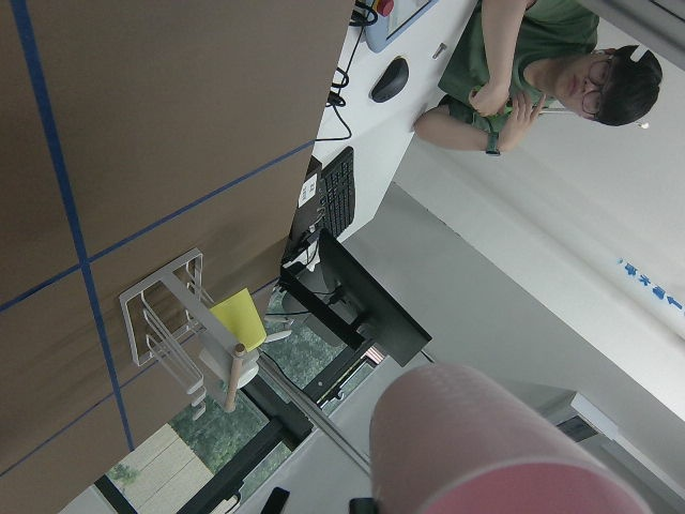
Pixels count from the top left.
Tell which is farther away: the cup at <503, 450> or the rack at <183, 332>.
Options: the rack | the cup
the rack
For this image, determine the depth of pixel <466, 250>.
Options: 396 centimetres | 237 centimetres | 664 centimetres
237 centimetres
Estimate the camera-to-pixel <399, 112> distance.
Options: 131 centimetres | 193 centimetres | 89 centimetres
131 centimetres
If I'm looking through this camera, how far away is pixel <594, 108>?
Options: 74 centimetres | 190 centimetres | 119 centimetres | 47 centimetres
119 centimetres
